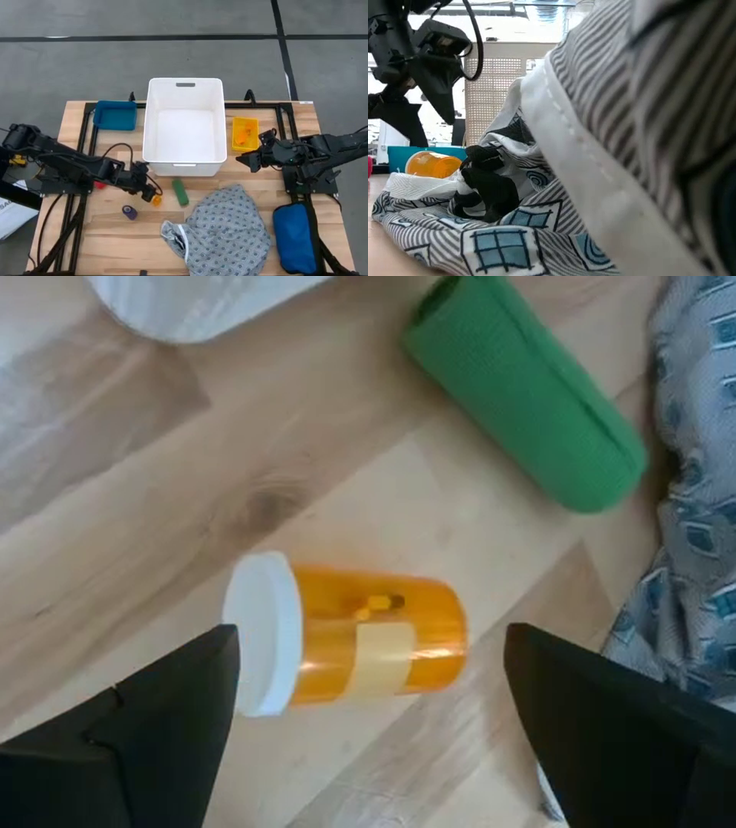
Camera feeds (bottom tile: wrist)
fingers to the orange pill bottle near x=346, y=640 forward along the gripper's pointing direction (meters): 0.023
